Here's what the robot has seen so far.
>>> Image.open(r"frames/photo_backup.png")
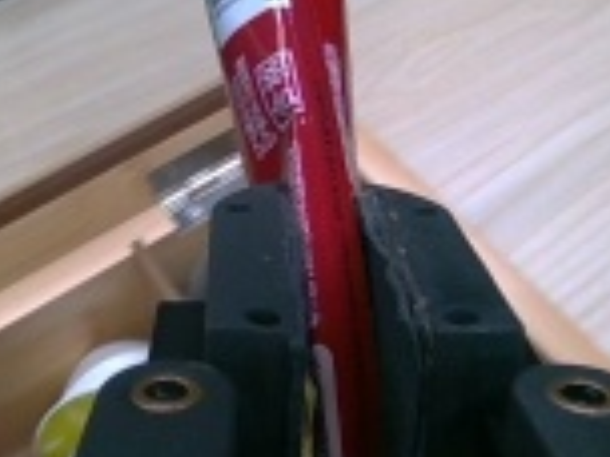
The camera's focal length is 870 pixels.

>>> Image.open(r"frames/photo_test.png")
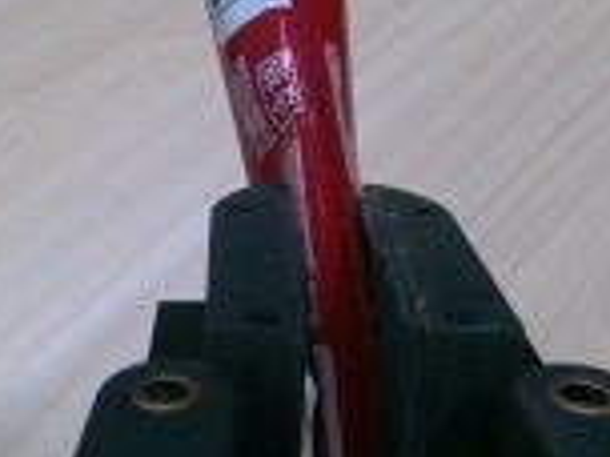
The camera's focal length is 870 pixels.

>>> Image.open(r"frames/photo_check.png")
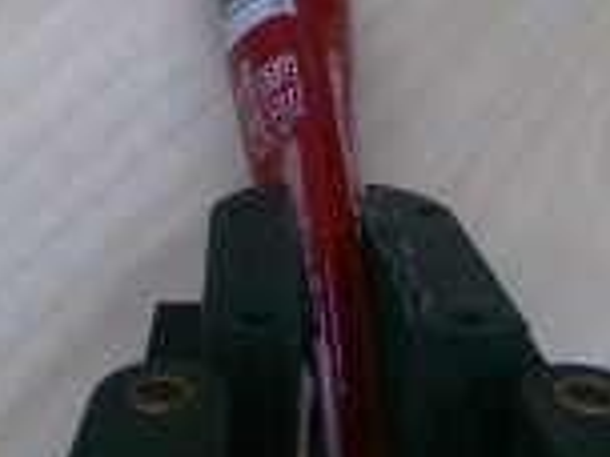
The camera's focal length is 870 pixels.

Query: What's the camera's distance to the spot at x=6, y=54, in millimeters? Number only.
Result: 134
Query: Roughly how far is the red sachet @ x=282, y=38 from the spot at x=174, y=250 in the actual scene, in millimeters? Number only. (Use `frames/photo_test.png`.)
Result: 159
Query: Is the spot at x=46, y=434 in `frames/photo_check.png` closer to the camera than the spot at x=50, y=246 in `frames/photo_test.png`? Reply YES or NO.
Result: YES
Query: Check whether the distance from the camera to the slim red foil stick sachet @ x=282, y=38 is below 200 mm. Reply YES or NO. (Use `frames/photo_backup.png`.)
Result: YES
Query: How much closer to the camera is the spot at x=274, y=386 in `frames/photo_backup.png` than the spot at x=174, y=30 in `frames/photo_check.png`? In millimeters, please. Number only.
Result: 57
